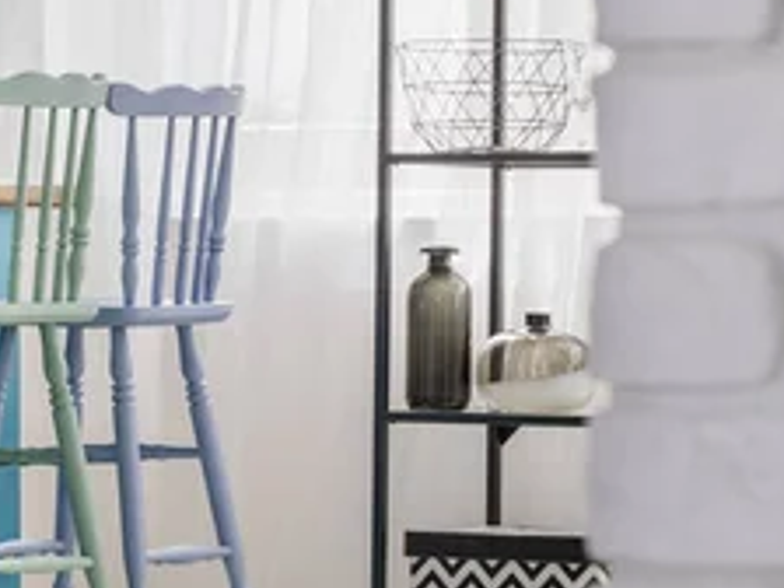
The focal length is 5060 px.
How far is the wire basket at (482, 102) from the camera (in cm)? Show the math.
Edges: (402, 95), (589, 95)
Physical size ≈ 30.5 cm
Size in the image = 589 − 402 = 187 px
Distance = focal length × physical size ÷ size in the image = 5060 × 30.5 ÷ 187 = 825.3 cm
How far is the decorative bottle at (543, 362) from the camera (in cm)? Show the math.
Edges: (476, 382), (596, 383)
Physical size ≈ 18.9 cm
Size in the image = √((596 − 476)² + (383 − 382)²) = 120 px
Distance = focal length × physical size ÷ size in the image = 5060 × 18.9 ÷ 120 = 797.0 cm
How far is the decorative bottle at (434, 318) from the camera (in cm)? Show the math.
Edges: (438, 245), (438, 411)
Physical size ≈ 26.6 cm
Size in the image = 411 − 245 = 166 px
Distance = focal length × physical size ÷ size in the image = 5060 × 26.6 ÷ 166 = 810.8 cm
